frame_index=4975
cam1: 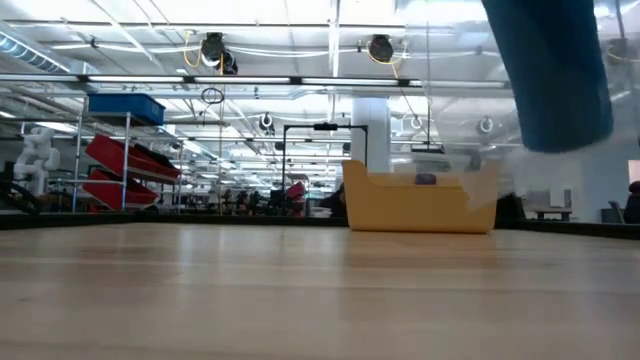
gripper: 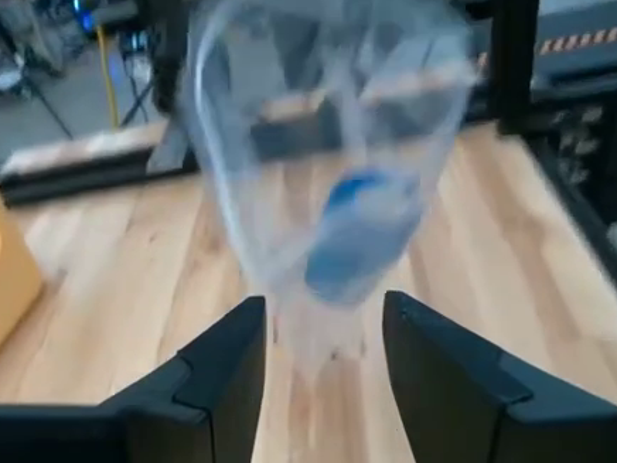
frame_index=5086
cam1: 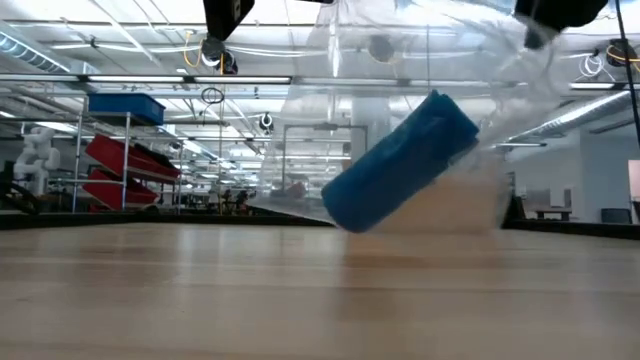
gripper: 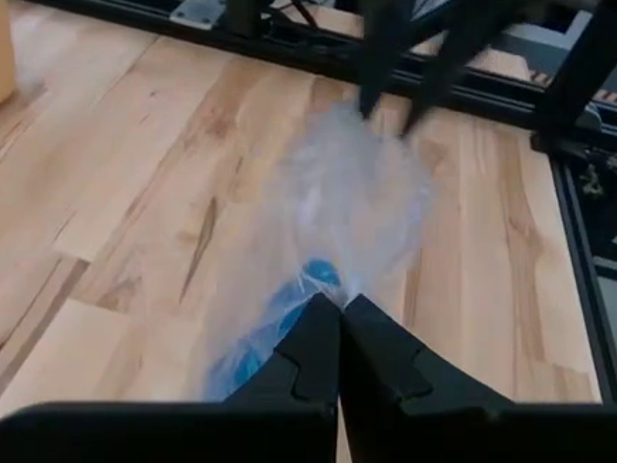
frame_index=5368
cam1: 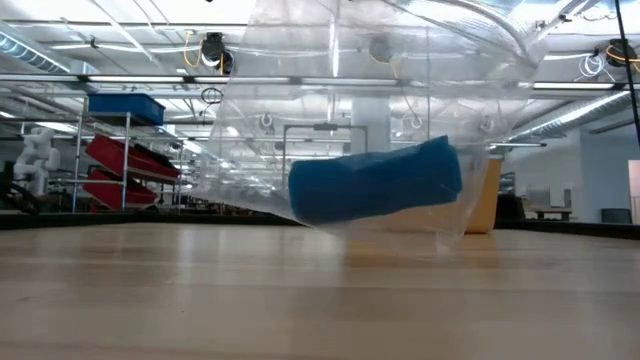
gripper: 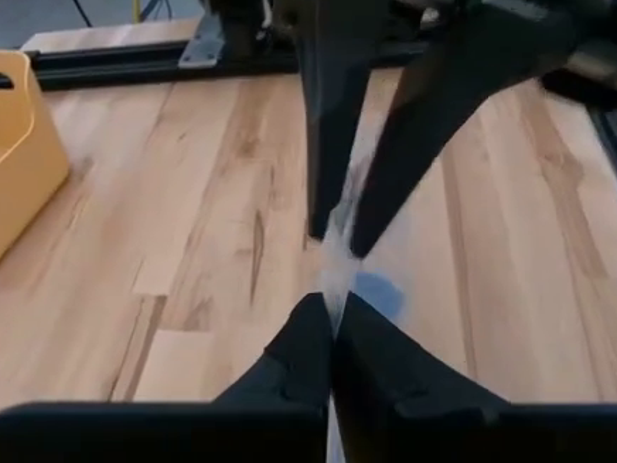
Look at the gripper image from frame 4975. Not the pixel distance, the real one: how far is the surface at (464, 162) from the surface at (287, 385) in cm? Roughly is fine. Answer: 31 centimeters
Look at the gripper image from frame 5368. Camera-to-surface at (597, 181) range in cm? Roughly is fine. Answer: 40 centimeters
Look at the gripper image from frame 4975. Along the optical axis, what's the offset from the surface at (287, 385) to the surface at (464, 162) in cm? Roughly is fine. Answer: 16 centimeters
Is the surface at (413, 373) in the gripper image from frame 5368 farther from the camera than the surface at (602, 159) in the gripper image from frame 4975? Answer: no
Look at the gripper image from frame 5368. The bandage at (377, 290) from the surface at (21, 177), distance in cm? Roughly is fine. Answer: 33 centimeters
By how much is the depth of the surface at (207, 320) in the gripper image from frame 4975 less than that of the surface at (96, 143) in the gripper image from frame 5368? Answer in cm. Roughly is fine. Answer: 11 centimeters
